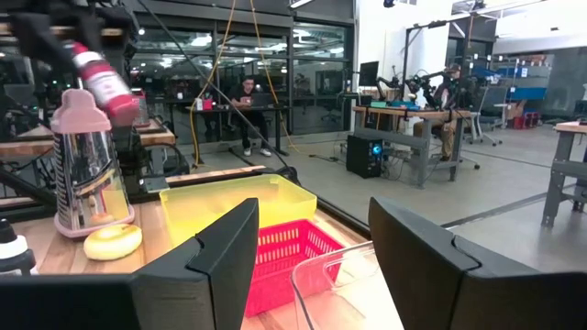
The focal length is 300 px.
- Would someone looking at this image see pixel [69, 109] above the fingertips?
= Yes.
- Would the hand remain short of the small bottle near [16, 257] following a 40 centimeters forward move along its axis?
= No.
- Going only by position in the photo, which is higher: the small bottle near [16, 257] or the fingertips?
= The fingertips.
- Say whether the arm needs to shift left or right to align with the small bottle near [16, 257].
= left
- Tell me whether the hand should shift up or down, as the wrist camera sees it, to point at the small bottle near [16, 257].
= down
